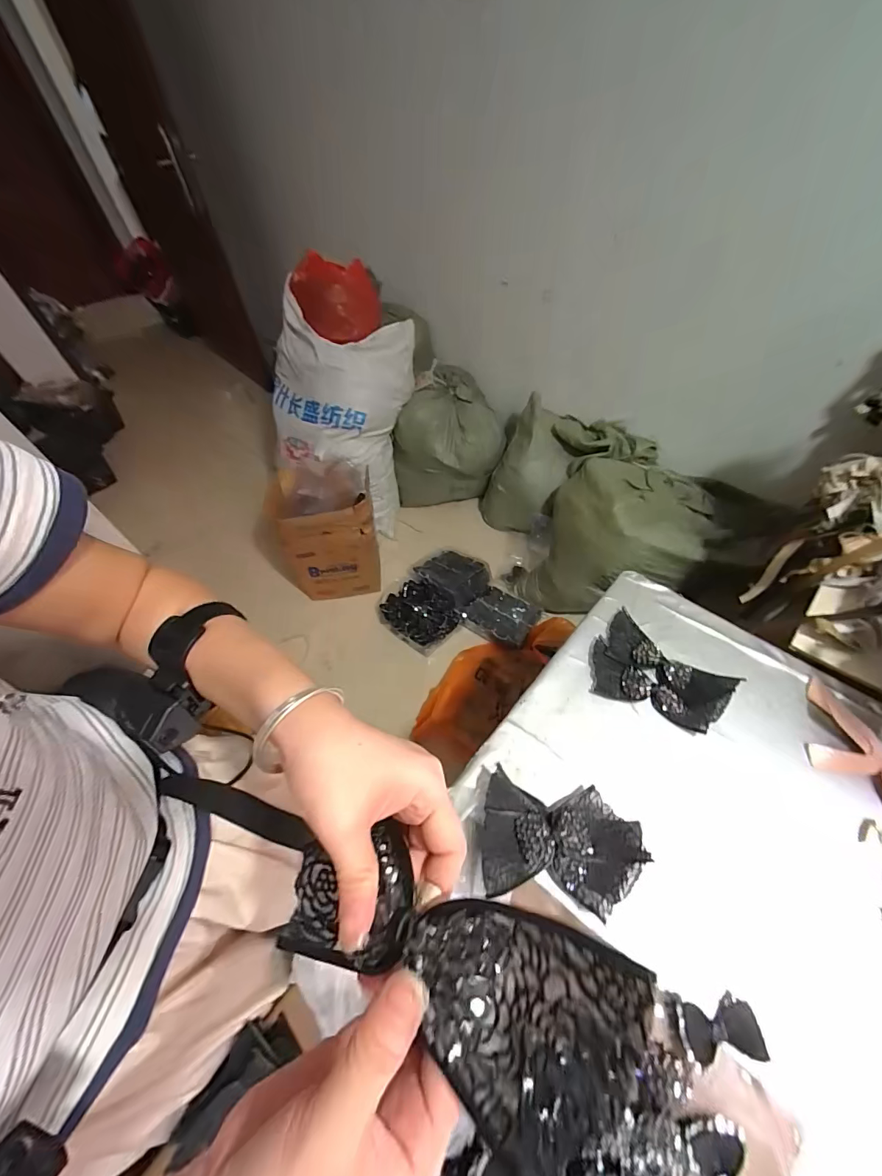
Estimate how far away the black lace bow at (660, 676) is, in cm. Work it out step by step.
Opposite edges: (593, 641), (720, 718)
Physical span: about 24.0 cm
Span in the image = sqrt((720 - 593)^2 + (718 - 641)^2) = 149 px
Focal length: about 420 px
Distance = focal length * physical span / span in the image = 420 * 24.0 / 149 = 67.7 cm
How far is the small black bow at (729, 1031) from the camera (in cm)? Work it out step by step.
Opposite edges: (679, 1002), (769, 1059)
Physical span: about 11.3 cm
Span in the image = sqrt((769 - 679)^2 + (1059 - 1002)^2) = 107 px
Distance = focal length * physical span / span in the image = 420 * 11.3 / 107 = 44.4 cm
